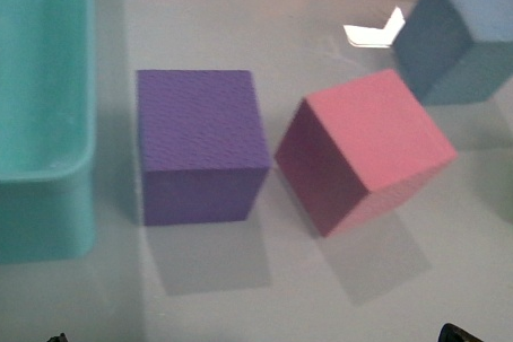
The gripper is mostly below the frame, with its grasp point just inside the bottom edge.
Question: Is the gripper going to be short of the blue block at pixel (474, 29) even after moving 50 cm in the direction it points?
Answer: no

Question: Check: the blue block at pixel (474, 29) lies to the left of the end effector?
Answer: no

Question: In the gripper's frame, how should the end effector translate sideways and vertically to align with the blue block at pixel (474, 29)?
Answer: 15.7 cm to the right / 4.1 cm up

